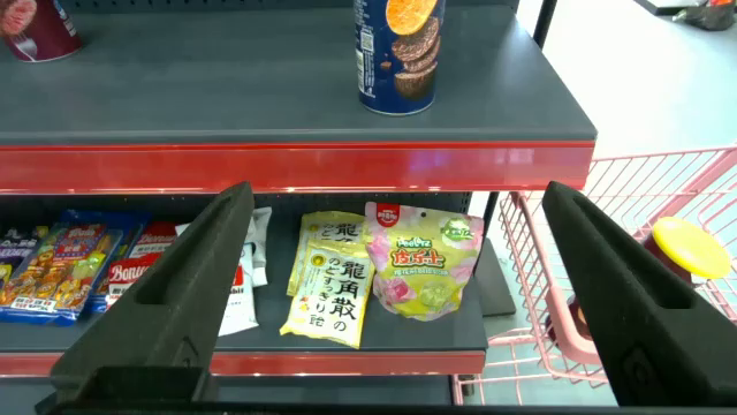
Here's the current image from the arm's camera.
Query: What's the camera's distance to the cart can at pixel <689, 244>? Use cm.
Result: 36.1 centimetres
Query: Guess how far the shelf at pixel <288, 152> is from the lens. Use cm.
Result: 29.4 centimetres
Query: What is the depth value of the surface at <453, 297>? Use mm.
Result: 599 millimetres
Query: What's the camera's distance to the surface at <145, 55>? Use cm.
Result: 41.6 centimetres
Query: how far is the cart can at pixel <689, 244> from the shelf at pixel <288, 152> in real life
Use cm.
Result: 38.3 centimetres
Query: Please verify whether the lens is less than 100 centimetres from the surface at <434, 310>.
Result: Yes
